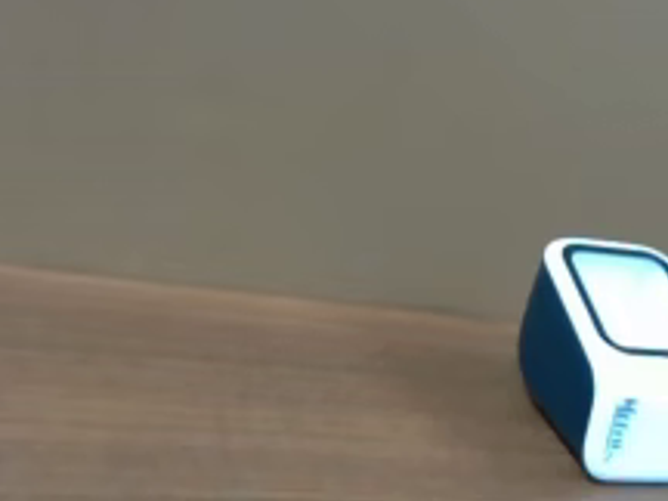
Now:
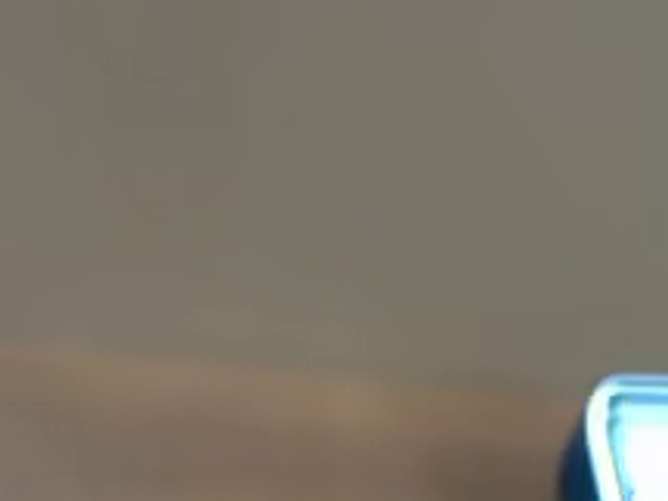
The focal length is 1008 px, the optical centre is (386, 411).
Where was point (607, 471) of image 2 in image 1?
[575, 298]
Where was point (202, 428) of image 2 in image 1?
[135, 322]
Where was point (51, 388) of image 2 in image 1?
out of view
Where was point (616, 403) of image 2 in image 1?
[573, 252]
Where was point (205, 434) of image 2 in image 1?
[139, 326]
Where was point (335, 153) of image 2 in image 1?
[273, 19]
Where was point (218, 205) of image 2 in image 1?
[154, 80]
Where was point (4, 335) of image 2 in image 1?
out of view
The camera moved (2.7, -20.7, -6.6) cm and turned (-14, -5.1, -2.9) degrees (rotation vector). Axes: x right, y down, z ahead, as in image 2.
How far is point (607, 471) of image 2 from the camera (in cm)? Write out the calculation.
In image 1: (575, 298)
Lens distortion: small
Without the rotation = (575, 298) rotated by (14, 5.1, 2.9) degrees = (697, 44)
Parallax in y = 44 - 471 = -427 px
Pixels from centre = 44 - 411 = -367 px
Depth = (focal length * move down - pixels from centre * move ahead) / parallax = (1008 * (-20.7) - (-367) * (-6.6)) / (-427) = (-20865.6 - 2422.2) / (-427) = -23287.8 / (-427) = 54.5 cm
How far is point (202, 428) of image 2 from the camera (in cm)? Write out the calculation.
In image 1: (135, 322)
Lens distortion: small
Without the rotation = (135, 322) rotated by (14, 5.1, 2.9) degrees = (229, 56)
Parallax in y = 56 - 428 = -372 px
Pixels from centre = 56 - 411 = -355 px
Depth = (focal length * move down - pixels from centre * move ahead) / parallax = (1008 * (-20.7) - (-355) * (-6.6)) / (-372) = (-20865.6 - 2343) / (-372) = -23208.6 / (-372) = 62.4 cm
